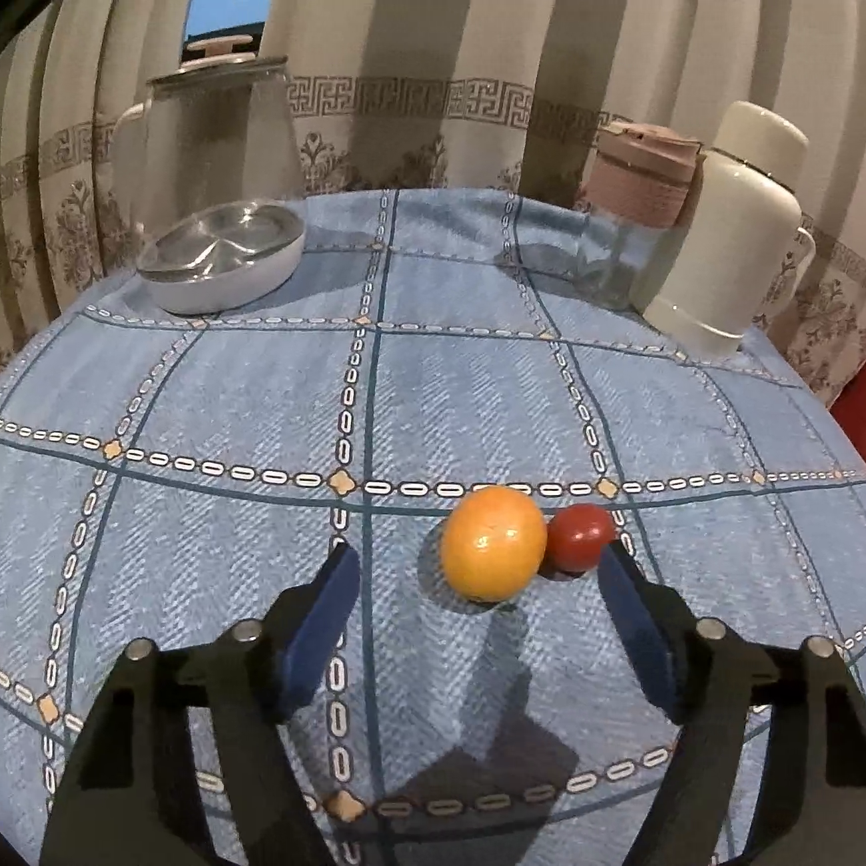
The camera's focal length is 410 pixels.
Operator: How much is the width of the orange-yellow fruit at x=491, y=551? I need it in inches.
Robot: 1.4 inches
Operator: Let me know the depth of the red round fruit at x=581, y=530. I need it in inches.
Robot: 6.0 inches
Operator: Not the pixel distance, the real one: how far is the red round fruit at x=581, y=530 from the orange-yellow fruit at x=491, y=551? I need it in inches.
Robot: 1.6 inches
